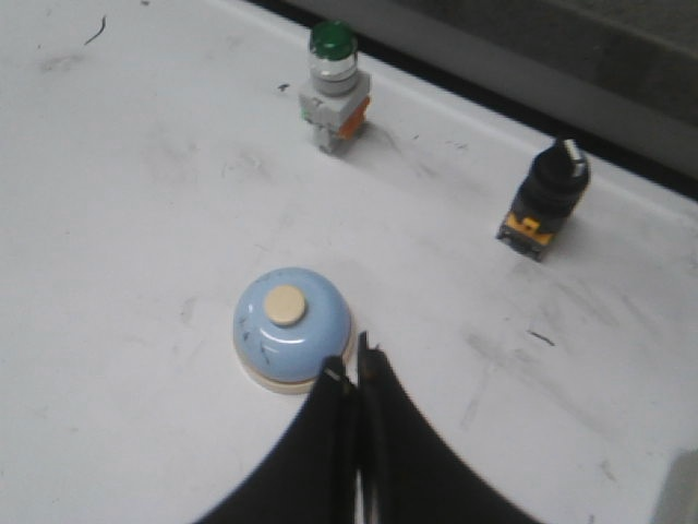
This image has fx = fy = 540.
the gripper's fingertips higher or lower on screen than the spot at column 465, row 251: lower
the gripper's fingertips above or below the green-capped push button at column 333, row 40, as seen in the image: below
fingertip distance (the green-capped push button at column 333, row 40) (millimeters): 220
